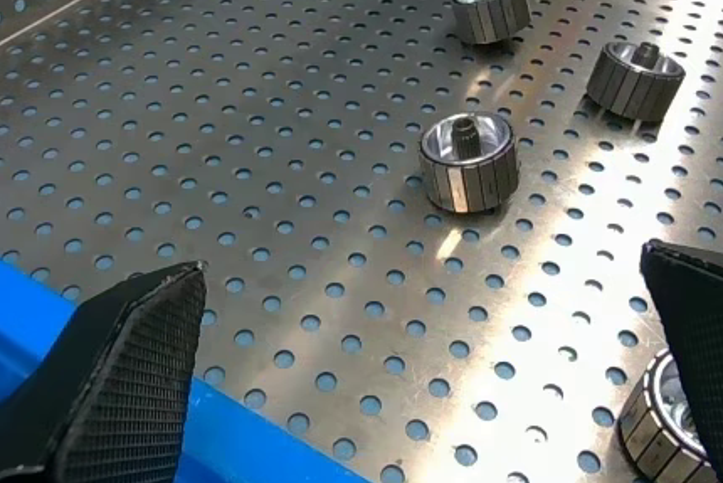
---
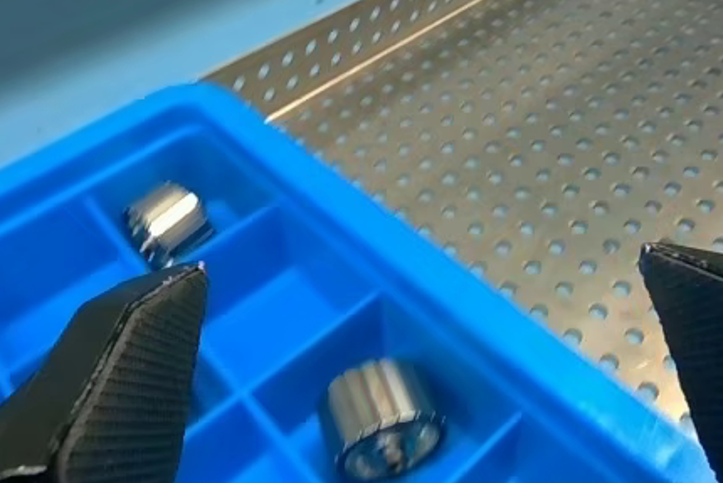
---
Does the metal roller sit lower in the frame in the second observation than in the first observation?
yes

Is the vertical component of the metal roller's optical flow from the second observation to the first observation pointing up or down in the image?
up

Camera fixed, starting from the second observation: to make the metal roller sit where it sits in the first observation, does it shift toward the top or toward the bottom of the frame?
toward the top

